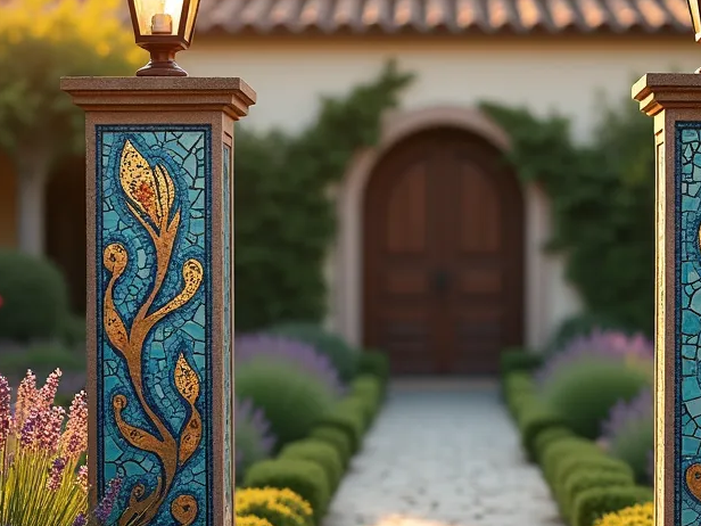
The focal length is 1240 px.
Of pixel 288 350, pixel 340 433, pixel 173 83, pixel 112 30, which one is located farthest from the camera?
pixel 112 30

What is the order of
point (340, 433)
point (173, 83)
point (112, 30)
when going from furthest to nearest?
point (112, 30), point (340, 433), point (173, 83)

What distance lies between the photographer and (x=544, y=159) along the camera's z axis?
14.8 m

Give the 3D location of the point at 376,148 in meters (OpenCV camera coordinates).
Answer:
(0.32, -1.40, 15.32)

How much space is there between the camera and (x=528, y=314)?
1518 cm

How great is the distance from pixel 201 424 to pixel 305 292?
34.9ft

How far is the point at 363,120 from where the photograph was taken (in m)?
15.1

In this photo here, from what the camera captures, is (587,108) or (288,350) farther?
(587,108)

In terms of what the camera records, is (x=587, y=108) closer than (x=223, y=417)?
No

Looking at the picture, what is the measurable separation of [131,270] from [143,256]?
7cm

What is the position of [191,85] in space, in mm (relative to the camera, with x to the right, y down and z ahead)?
(-544, -608, 4339)

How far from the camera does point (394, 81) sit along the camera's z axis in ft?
49.6

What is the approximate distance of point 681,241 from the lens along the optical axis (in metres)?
4.31

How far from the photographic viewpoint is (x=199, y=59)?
15.5m

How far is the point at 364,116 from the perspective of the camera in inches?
592

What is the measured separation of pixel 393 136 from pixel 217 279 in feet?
36.0

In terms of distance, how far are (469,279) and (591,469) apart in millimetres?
8533

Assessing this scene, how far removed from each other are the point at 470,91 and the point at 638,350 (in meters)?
5.65

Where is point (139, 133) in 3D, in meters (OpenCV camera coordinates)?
(-0.74, -0.45, 4.45)

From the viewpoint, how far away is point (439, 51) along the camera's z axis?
1528 centimetres

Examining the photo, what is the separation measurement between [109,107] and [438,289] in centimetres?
1130

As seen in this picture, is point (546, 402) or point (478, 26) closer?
point (546, 402)

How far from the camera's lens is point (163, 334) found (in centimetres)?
444
